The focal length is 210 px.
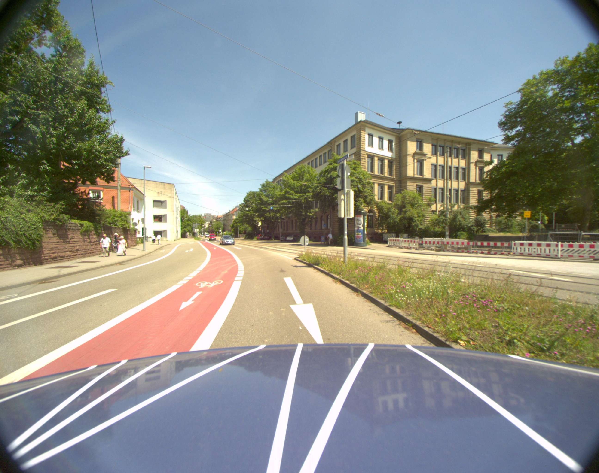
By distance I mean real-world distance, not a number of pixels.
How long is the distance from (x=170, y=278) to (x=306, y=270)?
5.71 metres

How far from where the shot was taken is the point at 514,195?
2351 cm

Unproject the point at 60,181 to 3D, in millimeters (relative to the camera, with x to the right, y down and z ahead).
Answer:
(-16909, -4010, 14826)

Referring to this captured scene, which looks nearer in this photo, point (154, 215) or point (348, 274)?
point (348, 274)

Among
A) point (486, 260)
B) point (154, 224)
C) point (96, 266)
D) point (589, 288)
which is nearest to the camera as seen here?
point (589, 288)

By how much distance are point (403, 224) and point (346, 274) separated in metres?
25.9

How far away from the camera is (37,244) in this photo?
10.4m

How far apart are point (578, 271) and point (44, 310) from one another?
62.7 feet

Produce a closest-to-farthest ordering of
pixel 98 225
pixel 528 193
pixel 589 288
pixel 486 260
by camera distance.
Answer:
pixel 589 288, pixel 486 260, pixel 98 225, pixel 528 193

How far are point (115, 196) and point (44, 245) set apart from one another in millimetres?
20278

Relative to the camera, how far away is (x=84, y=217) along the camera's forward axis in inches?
746

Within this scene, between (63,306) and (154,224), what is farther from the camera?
(154,224)

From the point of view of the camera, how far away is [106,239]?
15305 millimetres

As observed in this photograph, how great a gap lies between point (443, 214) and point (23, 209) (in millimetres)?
35010

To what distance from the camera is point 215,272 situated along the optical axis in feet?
32.4

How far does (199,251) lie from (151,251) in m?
4.82

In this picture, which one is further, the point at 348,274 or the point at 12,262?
the point at 12,262

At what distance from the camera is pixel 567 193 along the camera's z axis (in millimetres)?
23509

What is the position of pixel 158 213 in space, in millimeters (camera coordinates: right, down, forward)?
(-32824, -5804, 48441)

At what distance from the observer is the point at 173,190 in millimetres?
51043

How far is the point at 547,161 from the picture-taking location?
80.0 ft

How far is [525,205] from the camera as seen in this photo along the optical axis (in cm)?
2379

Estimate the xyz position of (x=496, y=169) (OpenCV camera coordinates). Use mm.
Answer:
(22582, -8030, 24284)
